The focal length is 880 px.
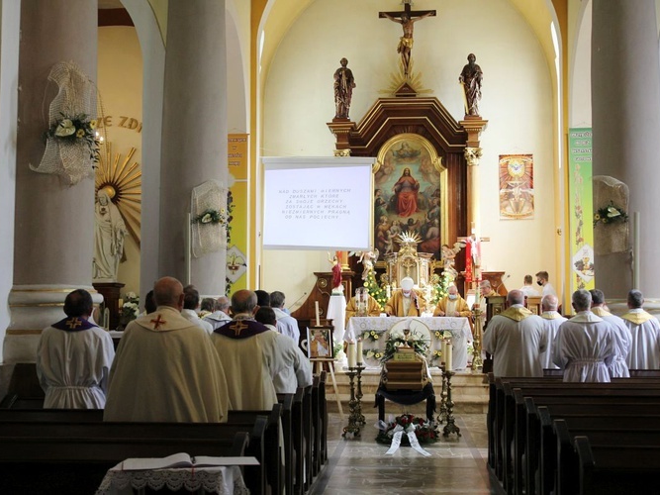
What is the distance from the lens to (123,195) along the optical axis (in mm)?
16725

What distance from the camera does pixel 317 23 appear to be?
64.3 feet

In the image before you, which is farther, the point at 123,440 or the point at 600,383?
the point at 600,383

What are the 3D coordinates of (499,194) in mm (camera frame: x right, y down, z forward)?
(3650, -1142, 18916)

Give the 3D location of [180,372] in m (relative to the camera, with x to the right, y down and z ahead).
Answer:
(-0.80, 0.67, 4.68)

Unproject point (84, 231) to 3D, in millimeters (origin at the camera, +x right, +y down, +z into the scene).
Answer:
(-2016, -134, 7210)

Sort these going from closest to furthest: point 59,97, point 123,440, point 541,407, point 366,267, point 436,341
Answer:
point 123,440, point 541,407, point 59,97, point 436,341, point 366,267

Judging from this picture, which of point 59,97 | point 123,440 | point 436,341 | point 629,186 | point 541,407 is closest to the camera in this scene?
point 123,440

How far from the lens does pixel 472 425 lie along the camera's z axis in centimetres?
1108

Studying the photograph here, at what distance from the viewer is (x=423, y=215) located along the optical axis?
1884 cm

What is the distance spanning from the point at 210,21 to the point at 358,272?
866 centimetres

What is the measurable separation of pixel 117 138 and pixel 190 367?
1298 cm

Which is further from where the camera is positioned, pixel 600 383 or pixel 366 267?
pixel 366 267

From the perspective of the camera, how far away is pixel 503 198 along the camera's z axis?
1890 cm

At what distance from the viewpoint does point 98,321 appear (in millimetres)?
7613

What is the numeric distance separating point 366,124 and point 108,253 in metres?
6.12

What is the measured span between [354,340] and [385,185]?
5701mm

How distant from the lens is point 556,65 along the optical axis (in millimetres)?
18180

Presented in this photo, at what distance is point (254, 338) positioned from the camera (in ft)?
19.9

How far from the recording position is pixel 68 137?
6.95 m

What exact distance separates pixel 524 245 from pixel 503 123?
2.70 m

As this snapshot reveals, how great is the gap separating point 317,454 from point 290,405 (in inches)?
93.4

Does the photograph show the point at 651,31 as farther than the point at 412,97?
No
